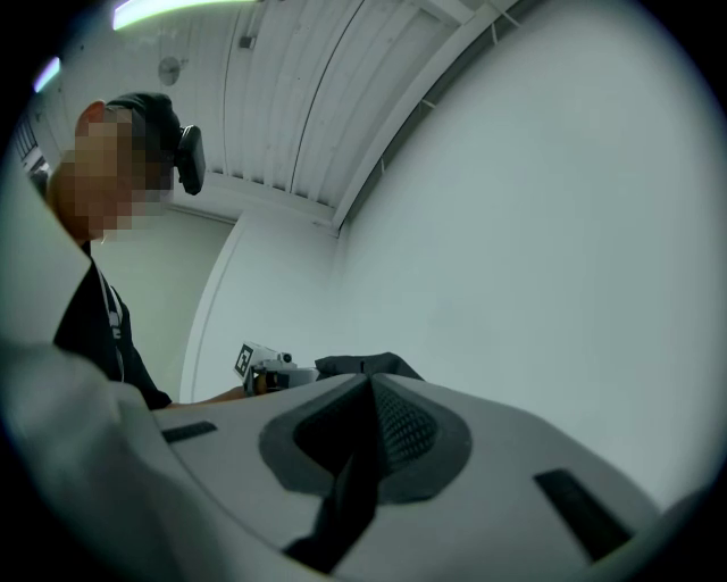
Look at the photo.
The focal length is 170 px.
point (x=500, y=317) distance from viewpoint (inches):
12
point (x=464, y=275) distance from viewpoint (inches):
17
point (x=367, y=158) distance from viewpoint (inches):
44
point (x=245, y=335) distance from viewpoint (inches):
44
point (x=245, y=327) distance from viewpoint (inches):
45
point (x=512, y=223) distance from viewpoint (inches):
12
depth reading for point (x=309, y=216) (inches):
66
